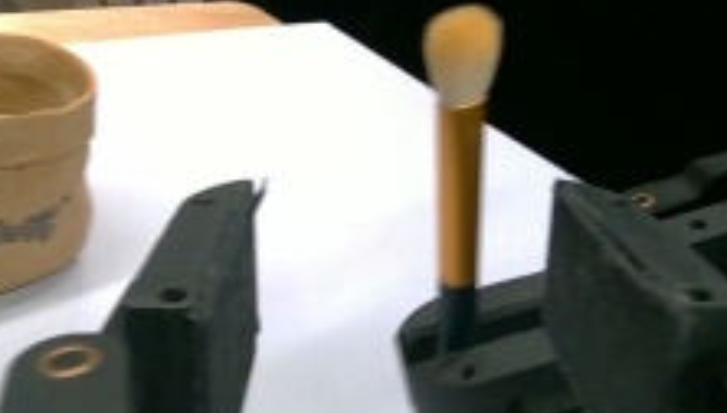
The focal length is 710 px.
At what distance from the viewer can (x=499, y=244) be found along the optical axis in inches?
15.32

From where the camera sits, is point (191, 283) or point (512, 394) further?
point (512, 394)

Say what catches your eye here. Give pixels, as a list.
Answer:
- brush [463, 181]

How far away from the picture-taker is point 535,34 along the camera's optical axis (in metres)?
1.129

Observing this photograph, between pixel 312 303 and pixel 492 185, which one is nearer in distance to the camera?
pixel 312 303

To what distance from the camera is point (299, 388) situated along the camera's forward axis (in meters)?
0.267

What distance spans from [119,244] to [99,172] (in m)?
0.057

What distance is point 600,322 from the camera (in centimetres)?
8.9

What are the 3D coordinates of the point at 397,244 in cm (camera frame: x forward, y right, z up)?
(36.3, 1.7, -1.9)

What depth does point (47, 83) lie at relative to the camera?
27.4cm

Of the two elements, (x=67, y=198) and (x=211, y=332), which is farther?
(x=67, y=198)

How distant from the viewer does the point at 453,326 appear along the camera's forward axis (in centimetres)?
14.5

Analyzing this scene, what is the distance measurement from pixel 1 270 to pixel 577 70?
98.8 cm

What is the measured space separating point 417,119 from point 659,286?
1.391ft

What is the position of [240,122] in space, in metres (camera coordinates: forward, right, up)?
(0.421, -0.074, 0.050)

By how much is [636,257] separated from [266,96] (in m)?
0.398

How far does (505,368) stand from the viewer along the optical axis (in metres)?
0.135

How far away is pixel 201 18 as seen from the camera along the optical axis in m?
0.587
